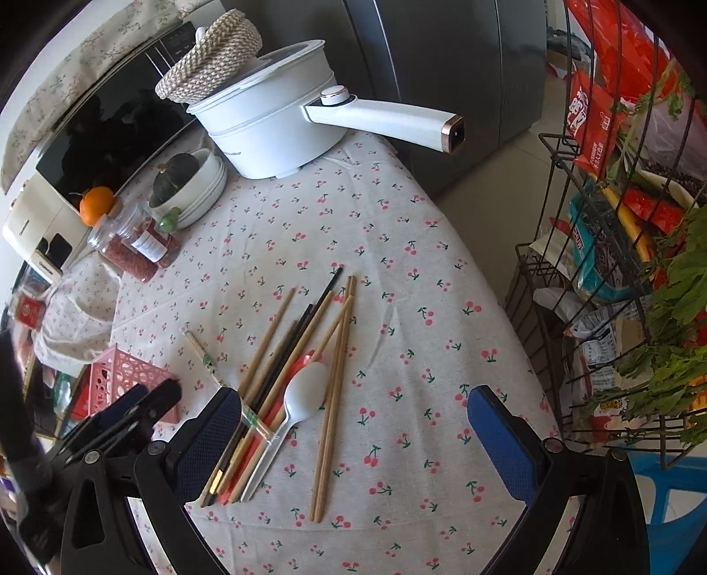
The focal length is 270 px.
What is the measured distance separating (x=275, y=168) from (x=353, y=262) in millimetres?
218

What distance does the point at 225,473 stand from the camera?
20.8cm

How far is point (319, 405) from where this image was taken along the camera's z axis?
220mm

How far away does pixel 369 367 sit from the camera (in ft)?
0.751

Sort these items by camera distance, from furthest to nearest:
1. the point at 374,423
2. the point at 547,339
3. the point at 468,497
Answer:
the point at 547,339 → the point at 374,423 → the point at 468,497

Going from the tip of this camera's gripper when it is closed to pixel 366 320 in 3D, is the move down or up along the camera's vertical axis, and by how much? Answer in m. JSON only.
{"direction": "up", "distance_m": 0.028}

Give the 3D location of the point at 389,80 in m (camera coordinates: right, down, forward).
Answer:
(0.058, -0.396, 0.340)

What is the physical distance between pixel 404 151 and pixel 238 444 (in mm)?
566

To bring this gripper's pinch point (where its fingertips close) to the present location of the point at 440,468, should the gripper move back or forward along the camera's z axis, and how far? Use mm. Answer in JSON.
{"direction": "forward", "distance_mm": 44}

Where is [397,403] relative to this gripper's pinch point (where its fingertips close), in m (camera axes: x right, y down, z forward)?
(0.033, 0.038, 0.079)

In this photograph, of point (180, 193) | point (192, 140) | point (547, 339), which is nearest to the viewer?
point (547, 339)

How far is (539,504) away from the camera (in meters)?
0.042

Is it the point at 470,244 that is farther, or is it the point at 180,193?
the point at 470,244

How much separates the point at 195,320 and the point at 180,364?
0.061 m

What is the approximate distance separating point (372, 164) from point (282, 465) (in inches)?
14.86

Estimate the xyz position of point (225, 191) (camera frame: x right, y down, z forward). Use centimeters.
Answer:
(-23.4, -21.6, 41.8)

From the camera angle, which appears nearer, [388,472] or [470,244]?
[388,472]

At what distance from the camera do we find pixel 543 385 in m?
0.286

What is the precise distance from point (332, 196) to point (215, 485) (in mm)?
369

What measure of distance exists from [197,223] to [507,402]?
51.1cm

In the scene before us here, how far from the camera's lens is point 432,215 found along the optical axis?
0.922 ft

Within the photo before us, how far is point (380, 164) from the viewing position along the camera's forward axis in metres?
0.337

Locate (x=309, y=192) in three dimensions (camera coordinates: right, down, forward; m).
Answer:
(-0.064, -0.165, 0.350)

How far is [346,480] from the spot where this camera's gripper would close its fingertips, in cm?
11.8

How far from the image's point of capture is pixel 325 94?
246mm

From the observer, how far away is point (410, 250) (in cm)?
26.7
